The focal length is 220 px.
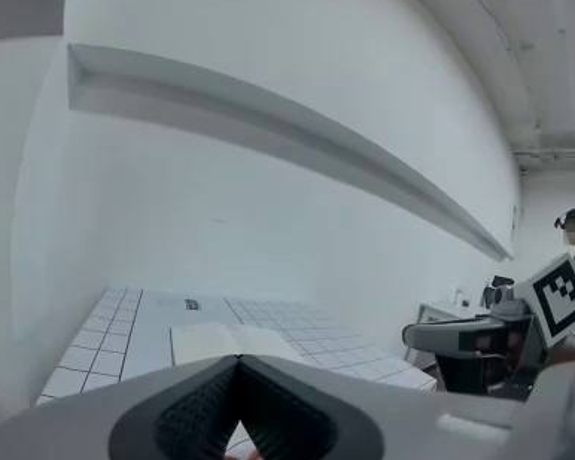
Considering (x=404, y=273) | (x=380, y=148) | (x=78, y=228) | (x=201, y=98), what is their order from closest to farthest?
(x=78, y=228) → (x=201, y=98) → (x=380, y=148) → (x=404, y=273)

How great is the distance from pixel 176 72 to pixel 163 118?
0.517 feet

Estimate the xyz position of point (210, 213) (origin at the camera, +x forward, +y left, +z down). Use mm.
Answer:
(743, 262, -60)

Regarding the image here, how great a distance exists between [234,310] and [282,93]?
0.729 metres

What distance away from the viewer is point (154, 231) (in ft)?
2.121

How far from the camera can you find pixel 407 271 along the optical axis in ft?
4.533

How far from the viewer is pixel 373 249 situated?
118.1cm

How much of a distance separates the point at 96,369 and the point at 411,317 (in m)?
1.781

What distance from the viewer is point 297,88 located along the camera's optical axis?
0.711 m

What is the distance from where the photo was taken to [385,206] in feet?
3.963

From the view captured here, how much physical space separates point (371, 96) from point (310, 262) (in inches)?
30.31

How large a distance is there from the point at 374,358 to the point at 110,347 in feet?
2.121

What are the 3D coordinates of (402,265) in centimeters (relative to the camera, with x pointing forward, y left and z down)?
(134.8, -71.6, 20.9)

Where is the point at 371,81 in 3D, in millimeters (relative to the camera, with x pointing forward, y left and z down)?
(910, -390, -654)

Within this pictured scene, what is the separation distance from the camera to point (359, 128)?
2.843ft

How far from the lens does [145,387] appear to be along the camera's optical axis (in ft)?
0.185

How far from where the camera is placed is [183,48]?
51.2 cm

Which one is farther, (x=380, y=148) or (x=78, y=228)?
(x=380, y=148)

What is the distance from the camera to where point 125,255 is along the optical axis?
1.972 ft

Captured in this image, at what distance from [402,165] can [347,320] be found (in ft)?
2.699

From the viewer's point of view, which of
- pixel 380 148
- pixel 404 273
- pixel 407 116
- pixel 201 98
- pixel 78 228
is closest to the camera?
pixel 78 228

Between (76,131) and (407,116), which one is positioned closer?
(76,131)

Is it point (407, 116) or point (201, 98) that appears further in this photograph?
point (407, 116)
